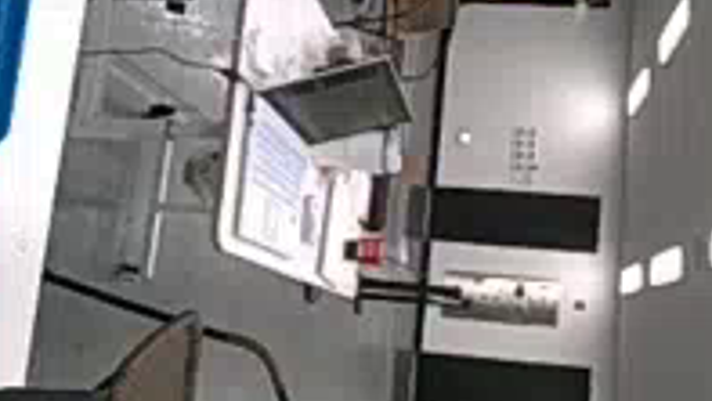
which one is more distant point (500, 95) or point (182, 48)
point (500, 95)
Taking depth into account, what's the distance between point (500, 95) and point (294, 74)?
6.91 metres
Which of these two is further from the camera: point (222, 395), point (569, 395)?
point (569, 395)
Point (648, 37): how much farther than point (106, 178)?
5.52 metres
